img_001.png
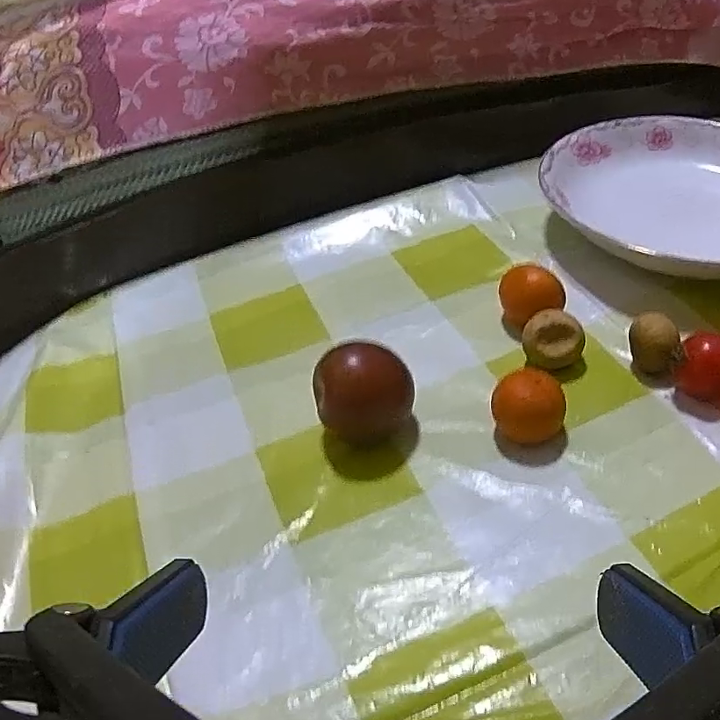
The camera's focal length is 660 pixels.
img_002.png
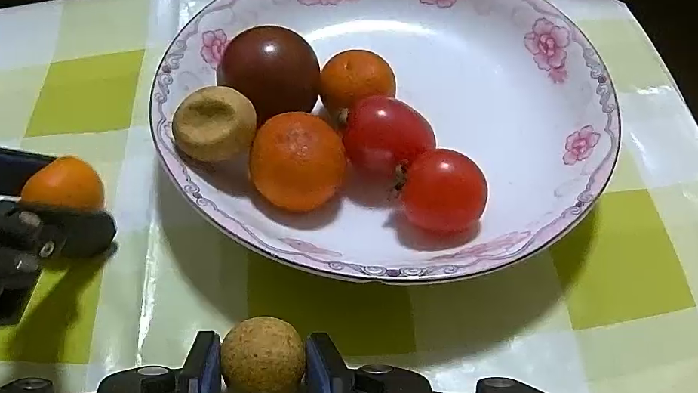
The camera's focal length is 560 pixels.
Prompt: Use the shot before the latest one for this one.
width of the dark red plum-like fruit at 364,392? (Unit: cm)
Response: About 4.0 centimetres

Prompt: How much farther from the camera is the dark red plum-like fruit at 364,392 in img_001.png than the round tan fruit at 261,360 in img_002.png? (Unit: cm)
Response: 12.0 centimetres

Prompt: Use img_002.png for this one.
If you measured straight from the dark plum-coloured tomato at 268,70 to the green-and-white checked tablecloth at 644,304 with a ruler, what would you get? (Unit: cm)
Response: About 16.3 centimetres

